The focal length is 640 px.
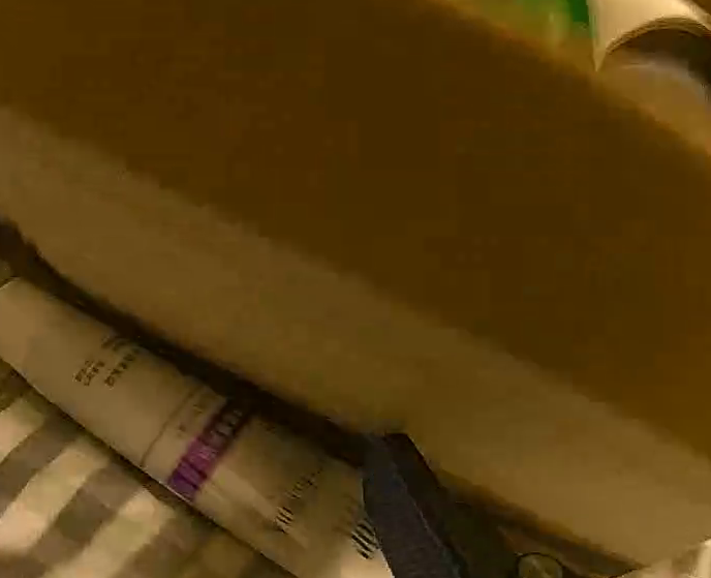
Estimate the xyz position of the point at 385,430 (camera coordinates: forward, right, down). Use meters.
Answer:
(0.121, 0.007, 0.027)

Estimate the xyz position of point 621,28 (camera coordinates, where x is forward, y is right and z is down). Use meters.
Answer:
(0.160, 0.080, -0.070)

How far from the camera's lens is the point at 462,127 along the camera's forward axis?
6.9 cm

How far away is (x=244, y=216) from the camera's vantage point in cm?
9.1

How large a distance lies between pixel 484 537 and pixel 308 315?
1.77 inches

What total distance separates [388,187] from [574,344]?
3.5cm

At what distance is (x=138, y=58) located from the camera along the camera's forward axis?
7.6 cm

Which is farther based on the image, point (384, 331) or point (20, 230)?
point (20, 230)

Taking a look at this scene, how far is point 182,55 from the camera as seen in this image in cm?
7.3

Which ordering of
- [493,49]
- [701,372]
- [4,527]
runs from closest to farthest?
1. [493,49]
2. [701,372]
3. [4,527]

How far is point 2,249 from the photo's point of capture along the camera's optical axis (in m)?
0.132

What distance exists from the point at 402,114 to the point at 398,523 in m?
0.066

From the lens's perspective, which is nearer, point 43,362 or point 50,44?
point 50,44

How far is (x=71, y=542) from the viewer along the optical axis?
4.33 inches

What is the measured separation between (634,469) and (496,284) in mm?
50

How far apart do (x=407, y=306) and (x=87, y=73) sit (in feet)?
0.187

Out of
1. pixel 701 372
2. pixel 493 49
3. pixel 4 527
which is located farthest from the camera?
pixel 4 527

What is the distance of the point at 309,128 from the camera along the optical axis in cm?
7.6

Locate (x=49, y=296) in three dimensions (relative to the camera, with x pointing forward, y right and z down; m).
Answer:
(0.133, -0.069, 0.002)

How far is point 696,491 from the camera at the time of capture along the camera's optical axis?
0.102m

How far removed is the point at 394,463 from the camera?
106 mm

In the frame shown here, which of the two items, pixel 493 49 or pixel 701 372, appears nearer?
pixel 493 49
